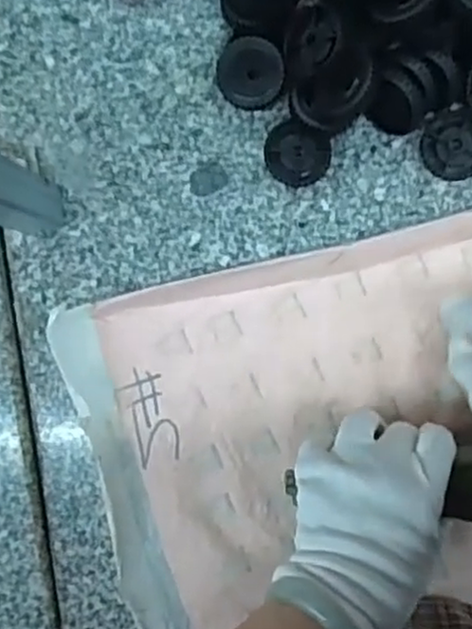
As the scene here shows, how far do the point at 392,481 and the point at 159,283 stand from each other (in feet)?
0.703

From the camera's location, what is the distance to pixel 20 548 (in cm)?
51.6

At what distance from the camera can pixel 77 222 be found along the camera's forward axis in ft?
1.700

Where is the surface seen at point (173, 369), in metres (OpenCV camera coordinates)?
(-0.043, 0.039, 0.510)

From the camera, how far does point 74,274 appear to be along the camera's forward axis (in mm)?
519

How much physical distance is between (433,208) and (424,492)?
0.668 ft

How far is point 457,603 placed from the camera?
18.53 inches

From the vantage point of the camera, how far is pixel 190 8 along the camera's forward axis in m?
0.515

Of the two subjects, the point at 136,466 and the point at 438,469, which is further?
the point at 136,466

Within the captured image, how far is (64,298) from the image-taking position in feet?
1.702

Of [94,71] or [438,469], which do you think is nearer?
[438,469]

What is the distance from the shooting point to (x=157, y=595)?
0.504 meters

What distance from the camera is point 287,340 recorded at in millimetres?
503

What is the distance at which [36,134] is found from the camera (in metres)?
0.521

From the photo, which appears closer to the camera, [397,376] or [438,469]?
[438,469]

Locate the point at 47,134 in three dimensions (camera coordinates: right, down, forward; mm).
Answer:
(-129, -122, 520)

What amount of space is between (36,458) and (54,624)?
122 mm

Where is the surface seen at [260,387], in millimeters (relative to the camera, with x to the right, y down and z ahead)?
(17, 51, 505)

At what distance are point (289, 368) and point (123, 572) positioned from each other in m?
0.182

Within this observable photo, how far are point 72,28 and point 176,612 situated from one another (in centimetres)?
41.2

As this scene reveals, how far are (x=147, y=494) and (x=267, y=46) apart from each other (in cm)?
31.1
